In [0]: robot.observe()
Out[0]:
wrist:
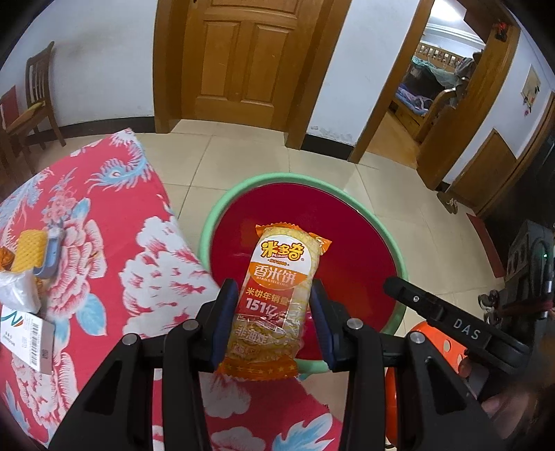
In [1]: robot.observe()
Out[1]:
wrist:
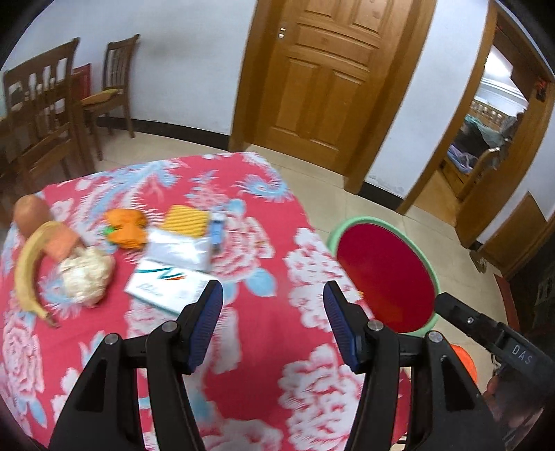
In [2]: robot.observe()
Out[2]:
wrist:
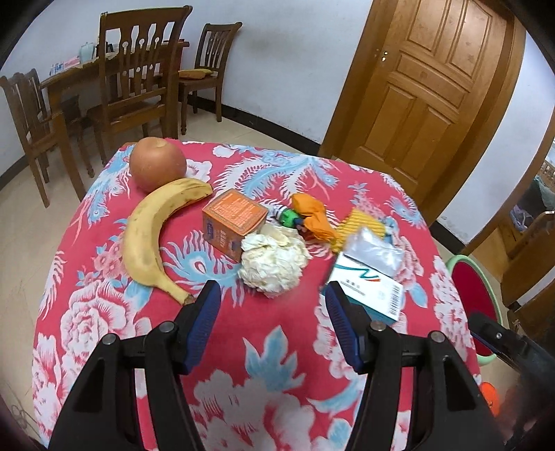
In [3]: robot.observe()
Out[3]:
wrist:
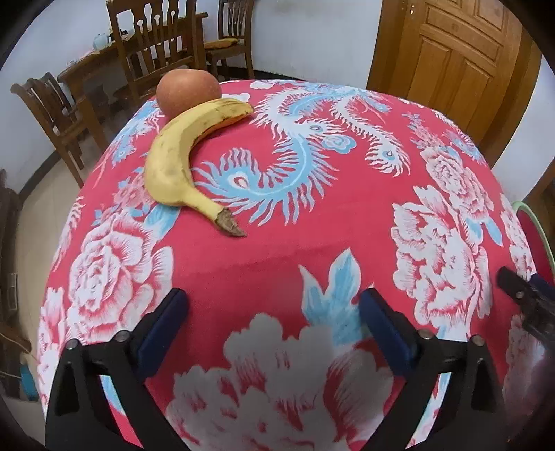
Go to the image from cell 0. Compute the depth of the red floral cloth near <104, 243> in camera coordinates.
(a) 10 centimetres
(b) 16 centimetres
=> (b)
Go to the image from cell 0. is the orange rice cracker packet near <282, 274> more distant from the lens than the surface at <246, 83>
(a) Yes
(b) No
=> (b)
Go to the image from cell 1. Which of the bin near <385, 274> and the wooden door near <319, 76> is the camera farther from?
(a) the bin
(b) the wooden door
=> (b)
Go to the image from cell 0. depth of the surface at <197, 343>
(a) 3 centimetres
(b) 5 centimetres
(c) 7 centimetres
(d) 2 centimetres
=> (c)
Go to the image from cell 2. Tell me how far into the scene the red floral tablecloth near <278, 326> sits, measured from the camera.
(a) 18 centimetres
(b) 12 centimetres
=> (a)
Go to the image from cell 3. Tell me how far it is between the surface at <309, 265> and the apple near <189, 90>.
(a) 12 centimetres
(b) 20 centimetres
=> (b)
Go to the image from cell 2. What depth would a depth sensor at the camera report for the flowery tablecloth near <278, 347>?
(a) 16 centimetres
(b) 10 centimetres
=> (a)
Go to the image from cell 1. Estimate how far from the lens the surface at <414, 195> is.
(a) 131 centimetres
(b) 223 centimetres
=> (a)
